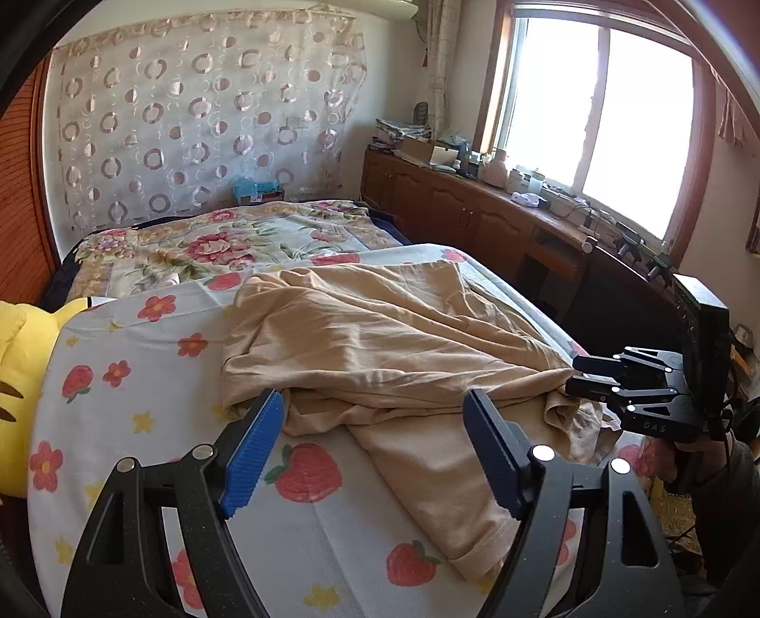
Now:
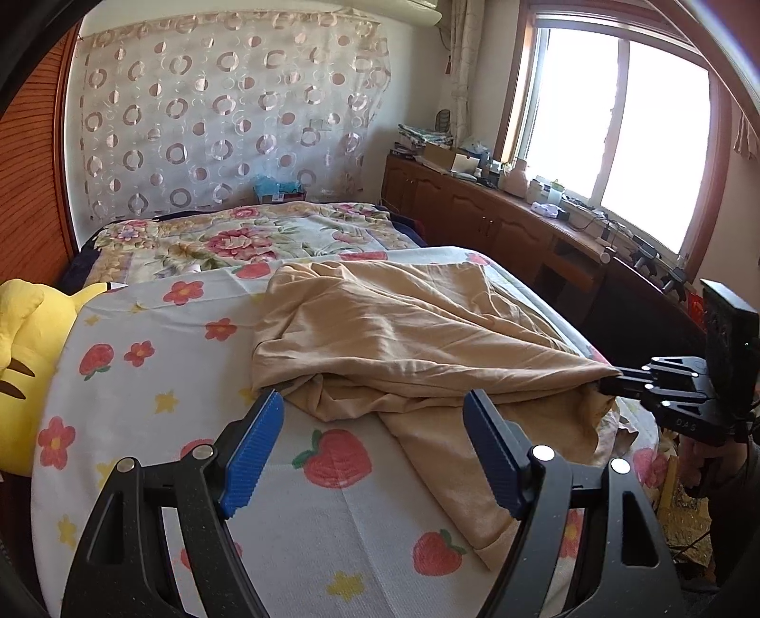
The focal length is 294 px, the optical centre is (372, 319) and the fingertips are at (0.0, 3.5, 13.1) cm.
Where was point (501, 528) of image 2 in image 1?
[476, 537]
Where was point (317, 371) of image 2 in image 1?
[283, 386]
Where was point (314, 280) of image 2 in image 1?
[279, 290]
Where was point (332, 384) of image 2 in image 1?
[300, 397]
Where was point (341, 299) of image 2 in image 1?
[306, 310]
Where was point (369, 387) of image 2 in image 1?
[337, 399]
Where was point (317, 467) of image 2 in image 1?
[288, 482]
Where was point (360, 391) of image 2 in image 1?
[329, 403]
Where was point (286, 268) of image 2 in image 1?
[253, 279]
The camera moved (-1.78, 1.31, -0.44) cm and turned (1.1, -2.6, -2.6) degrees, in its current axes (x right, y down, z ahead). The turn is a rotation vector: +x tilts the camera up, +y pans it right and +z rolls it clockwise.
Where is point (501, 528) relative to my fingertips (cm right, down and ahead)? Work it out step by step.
Match in image 1: (476, 537)
Lens distortion: too large to triangulate
Estimated depth ≈ 14.8 cm
Right of the camera ≈ 8.8 cm
Down from the camera ≈ 14.1 cm
From the fingertips = (right, down, depth) - fingertips = (8.8, 14.1, 14.8) - (0.0, 3.5, 13.1) = (8.8, 10.6, 1.7) cm
Is that point where the fingertips would close? no
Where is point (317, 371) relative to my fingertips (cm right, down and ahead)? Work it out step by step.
Match in image 1: (283, 386)
Lens distortion: too large to triangulate
Estimated depth ≈ 21.4 cm
Right of the camera = (x - centre x) · depth / focal length = (317 - 372) · 21.4 / 294 = -4.0 cm
Down from the camera = (y - centre y) · depth / focal length = (371 - 319) · 21.4 / 294 = 3.8 cm
From the fingertips = (right, down, depth) - fingertips = (-4.0, 3.8, 21.4) - (0.0, 3.5, 13.1) = (-4.0, 0.3, 8.3) cm
Is that point where the fingertips would close? no
